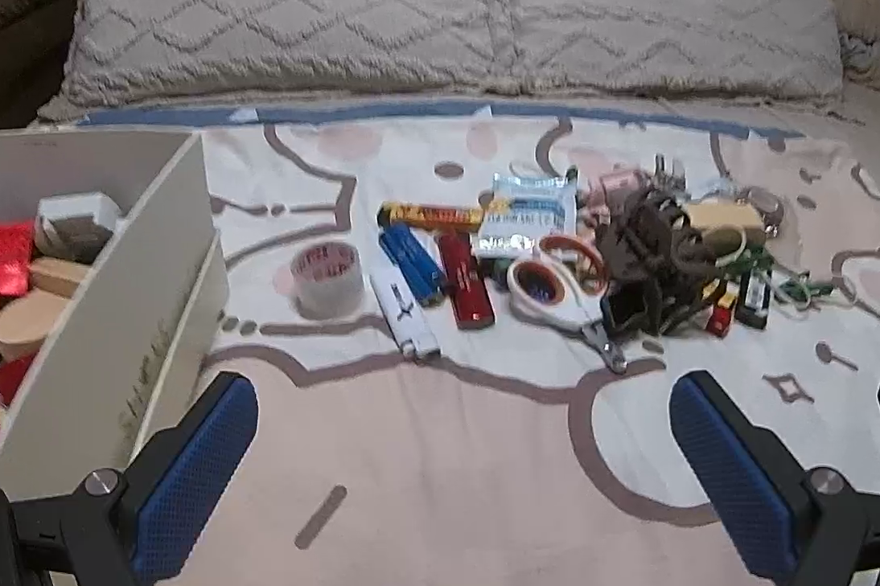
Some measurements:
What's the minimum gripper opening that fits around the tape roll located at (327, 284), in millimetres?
I'd say 41 mm.
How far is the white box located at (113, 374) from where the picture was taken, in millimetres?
About 153 mm from the camera.
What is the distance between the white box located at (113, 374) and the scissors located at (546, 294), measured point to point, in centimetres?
24 cm
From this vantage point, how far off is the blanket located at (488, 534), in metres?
Somewhere near 0.18 m.
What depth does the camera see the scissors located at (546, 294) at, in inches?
Approximately 12 in.
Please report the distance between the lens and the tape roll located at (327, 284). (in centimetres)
It's roughly 28 cm from the lens.
